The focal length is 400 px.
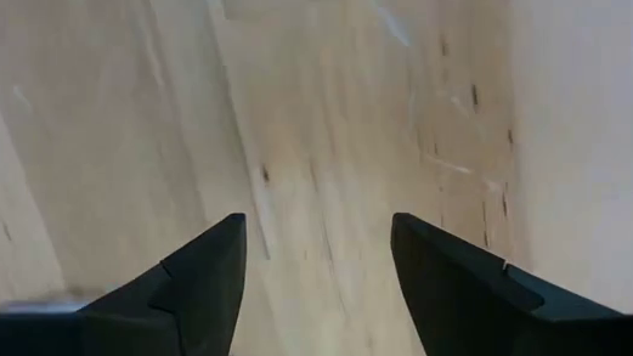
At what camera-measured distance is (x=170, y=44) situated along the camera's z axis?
143mm

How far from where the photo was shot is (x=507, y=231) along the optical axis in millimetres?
169

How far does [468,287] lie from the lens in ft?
0.238

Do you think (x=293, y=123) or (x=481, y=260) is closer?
(x=481, y=260)

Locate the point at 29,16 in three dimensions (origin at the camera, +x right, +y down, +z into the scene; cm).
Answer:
(-10.7, -6.0, 13.9)

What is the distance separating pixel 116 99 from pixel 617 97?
0.627 ft

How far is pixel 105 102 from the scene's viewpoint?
150 millimetres

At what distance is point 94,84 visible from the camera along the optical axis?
5.80 inches

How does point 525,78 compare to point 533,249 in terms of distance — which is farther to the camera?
point 533,249

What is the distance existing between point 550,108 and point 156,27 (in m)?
0.151

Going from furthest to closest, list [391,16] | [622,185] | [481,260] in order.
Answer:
[622,185] > [391,16] > [481,260]

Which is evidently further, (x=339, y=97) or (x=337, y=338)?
(x=337, y=338)

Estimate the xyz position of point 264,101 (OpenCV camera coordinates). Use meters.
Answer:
(-0.020, -0.029, 0.150)

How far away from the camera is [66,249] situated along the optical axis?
17.0 centimetres

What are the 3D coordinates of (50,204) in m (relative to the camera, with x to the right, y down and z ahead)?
(-0.114, 0.012, 0.163)

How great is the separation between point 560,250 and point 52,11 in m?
0.223

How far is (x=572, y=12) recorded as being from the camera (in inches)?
5.58

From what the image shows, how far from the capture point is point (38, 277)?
0.574ft

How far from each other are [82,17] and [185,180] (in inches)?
2.82

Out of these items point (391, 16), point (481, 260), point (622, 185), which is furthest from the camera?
point (622, 185)

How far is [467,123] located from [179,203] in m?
0.120

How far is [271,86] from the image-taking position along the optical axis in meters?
0.149

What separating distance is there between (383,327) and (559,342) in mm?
139
